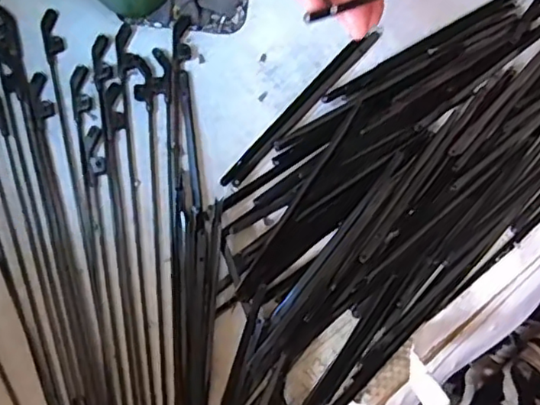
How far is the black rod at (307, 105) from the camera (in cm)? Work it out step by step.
Endpoints: (374, 31), (225, 186)
Real span ≈ 10.0 cm
Span in pixels = sqrt((374 - 225)^2 + (186 - 31)^2) = 215 px
Focal length ≈ 610 px
Distance from the camera = focal length * real span / span in pixels = 610 * 10.0 / 215 = 28.4 cm
